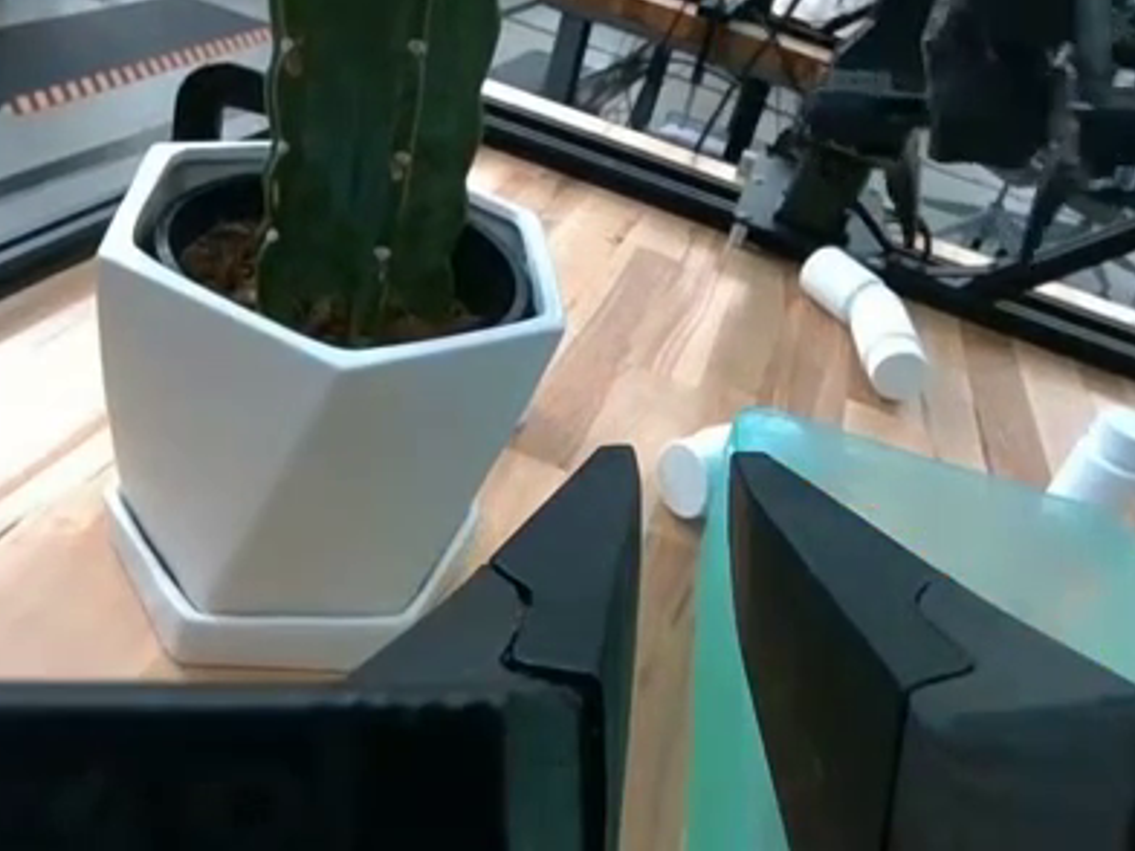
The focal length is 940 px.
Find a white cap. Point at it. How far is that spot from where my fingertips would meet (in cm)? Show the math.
Where the fingertips would meet: pixel (696, 502), depth ≈ 11.0 cm
White cap: pixel (696, 455), depth ≈ 42.1 cm
Ahead = object depth − fingertip depth = 42.1 − 11.0 = 31.1 cm
Right of the fingertips ≈ 2.9 cm
Down from the fingertips ≈ 3.4 cm
Straight-line distance = √(ahead² + right² + down²) = √(31.1² + 2.9² + 3.4²) = 31.4 cm
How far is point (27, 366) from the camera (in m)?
0.403
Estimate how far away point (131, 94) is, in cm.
301.9
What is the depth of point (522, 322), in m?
0.272
